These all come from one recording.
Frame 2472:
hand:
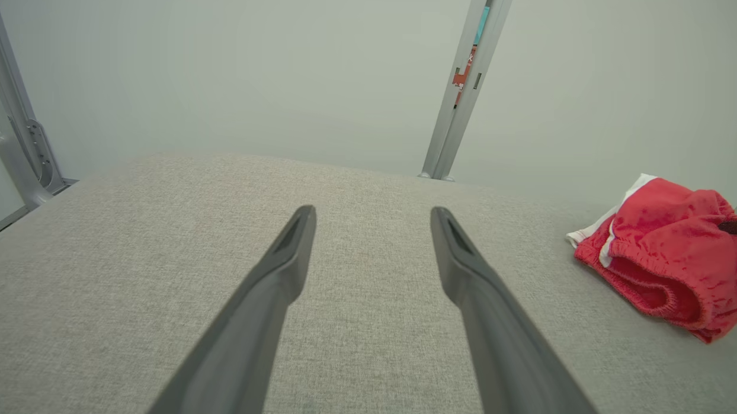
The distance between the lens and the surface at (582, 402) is five centimetres.
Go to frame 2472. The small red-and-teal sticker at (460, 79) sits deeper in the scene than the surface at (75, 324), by forty-six centimetres.
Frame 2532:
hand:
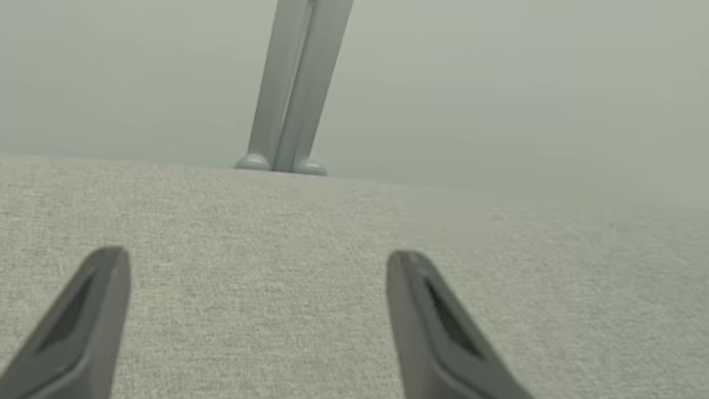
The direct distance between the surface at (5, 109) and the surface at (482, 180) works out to fifty-six centimetres.
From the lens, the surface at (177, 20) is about sixty-two centimetres away.
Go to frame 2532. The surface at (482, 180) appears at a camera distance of eighty-four centimetres.
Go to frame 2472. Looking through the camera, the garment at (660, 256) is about twenty-six centimetres away.
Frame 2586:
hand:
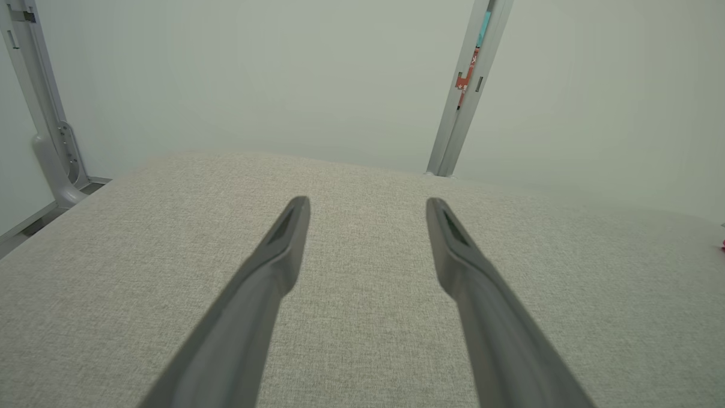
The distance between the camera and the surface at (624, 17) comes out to sixty centimetres.
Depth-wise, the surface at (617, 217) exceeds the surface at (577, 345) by twenty-two centimetres.
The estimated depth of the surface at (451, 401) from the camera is nineteen centimetres.
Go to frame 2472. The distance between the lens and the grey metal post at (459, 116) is sixty-eight centimetres.
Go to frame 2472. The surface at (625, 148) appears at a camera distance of seventy-three centimetres.
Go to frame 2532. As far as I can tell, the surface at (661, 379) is thirty-one centimetres from the camera.
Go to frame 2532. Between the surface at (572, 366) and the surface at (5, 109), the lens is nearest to the surface at (572, 366).
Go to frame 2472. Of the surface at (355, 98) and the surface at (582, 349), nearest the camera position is the surface at (582, 349).
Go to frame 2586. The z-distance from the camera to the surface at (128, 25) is sixty-one centimetres.
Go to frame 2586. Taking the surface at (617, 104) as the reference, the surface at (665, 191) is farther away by thirteen centimetres.
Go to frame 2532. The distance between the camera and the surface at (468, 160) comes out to eighty-one centimetres.
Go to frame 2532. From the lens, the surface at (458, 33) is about seventy-three centimetres away.
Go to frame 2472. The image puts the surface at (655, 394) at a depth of twenty centimetres.
